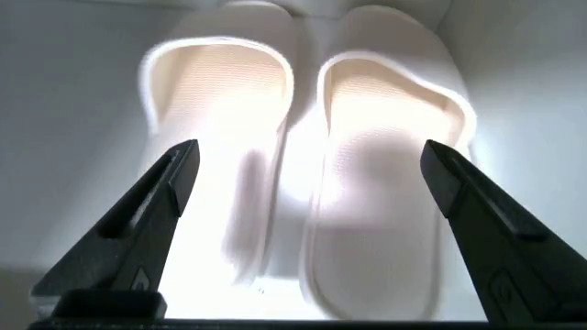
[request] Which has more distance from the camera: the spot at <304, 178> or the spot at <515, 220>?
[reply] spot at <304, 178>
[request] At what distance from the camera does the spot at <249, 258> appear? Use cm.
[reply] 14.6
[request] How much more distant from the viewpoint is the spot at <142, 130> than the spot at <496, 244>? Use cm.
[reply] 11.9
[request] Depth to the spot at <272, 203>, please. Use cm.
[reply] 16.3
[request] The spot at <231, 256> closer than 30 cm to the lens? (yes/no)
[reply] Yes
